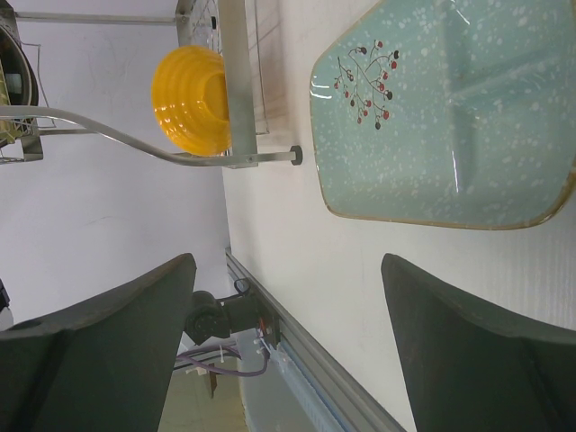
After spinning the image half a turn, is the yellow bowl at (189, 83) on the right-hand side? Yes
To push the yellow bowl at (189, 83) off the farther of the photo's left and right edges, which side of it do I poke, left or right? Left
